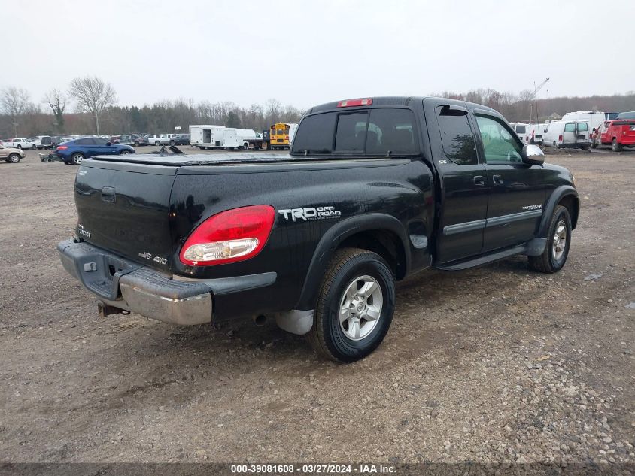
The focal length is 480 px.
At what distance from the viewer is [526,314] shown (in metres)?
4.54

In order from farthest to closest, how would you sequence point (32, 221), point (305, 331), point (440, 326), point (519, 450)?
1. point (32, 221)
2. point (440, 326)
3. point (305, 331)
4. point (519, 450)

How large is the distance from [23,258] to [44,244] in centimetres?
84

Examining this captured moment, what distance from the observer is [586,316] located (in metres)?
4.48

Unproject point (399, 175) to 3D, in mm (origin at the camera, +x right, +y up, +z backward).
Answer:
(646, 494, -3795)

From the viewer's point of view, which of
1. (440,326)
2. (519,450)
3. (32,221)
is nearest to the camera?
(519,450)

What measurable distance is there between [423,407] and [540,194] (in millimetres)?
3443

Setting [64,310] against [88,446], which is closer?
[88,446]

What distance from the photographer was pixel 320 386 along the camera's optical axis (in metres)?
3.26

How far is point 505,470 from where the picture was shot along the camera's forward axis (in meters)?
2.45

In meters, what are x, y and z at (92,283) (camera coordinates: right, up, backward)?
(-1.58, -0.32, -3.36)

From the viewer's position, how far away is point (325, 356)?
343cm

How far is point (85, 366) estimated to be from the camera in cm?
356

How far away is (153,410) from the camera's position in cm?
300

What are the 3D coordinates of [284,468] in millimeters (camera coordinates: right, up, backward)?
(-172, -1190, -2471)

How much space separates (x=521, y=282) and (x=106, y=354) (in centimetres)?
441

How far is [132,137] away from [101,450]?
6465 centimetres

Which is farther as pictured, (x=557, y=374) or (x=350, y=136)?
(x=350, y=136)

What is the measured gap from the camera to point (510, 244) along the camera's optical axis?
5.22 meters

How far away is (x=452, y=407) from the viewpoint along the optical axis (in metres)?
2.99

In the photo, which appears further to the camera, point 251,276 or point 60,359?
point 60,359

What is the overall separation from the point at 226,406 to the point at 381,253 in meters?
1.71

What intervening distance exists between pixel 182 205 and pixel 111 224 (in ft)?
2.81
